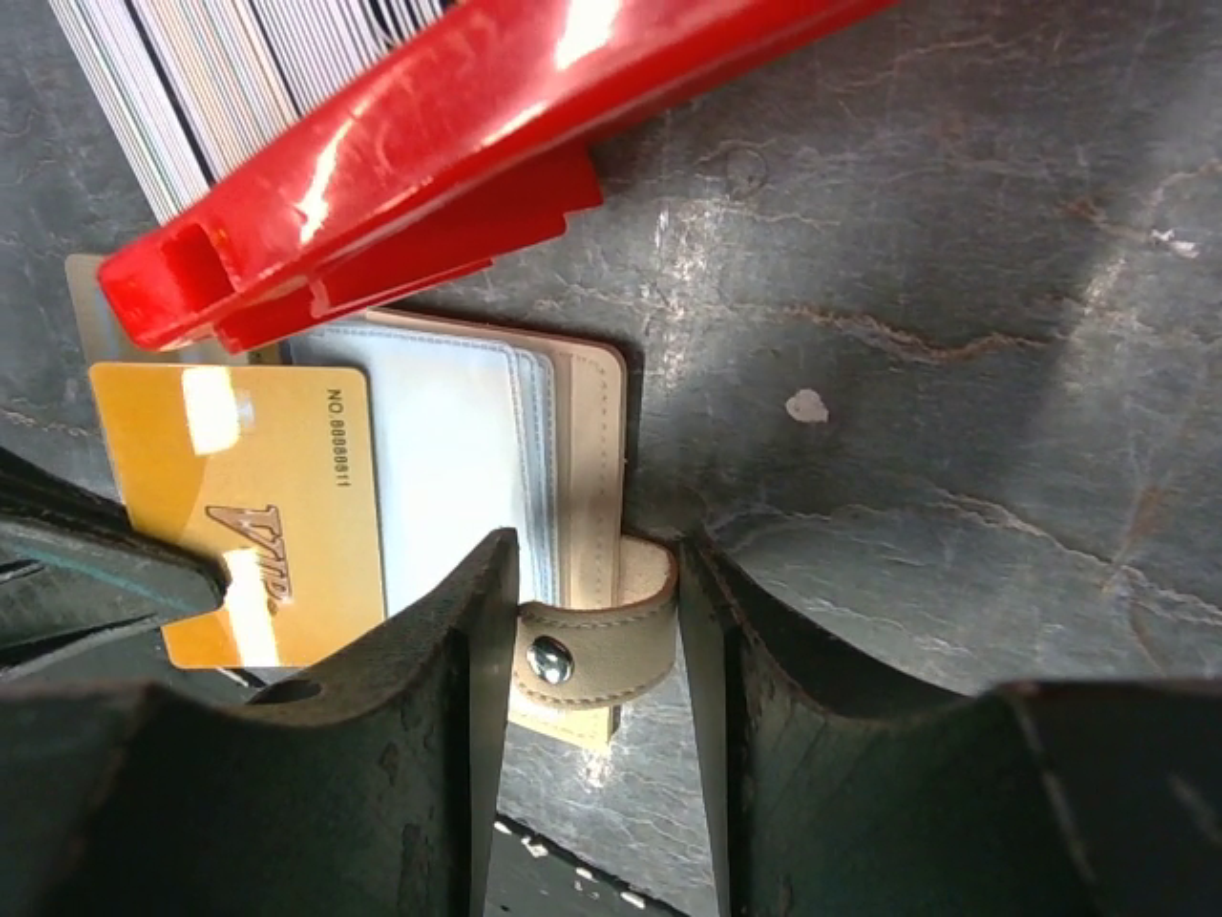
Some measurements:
Prompt: Measure the width of the yellow card at (x=243, y=463) from the image. In centimeters, please.
Response: 5.4 cm wide.

Prompt: How far into the scene is the yellow card at (x=243, y=463), counting from the camera, in centimeters?
Response: I'd estimate 16.2 cm.

